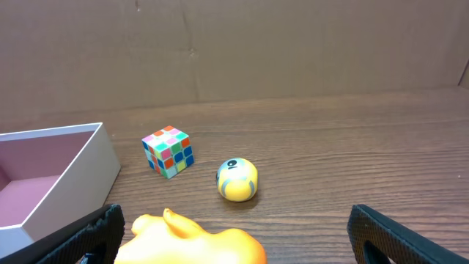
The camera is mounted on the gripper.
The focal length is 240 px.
1. Which sideways error, left or right from the camera's view, does the gripper have when the colourful puzzle cube @ x=166, y=144 is the reference?
Right
2. Is the x-value of the round toy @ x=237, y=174 larger than that of the colourful puzzle cube @ x=166, y=144 in the image?
Yes
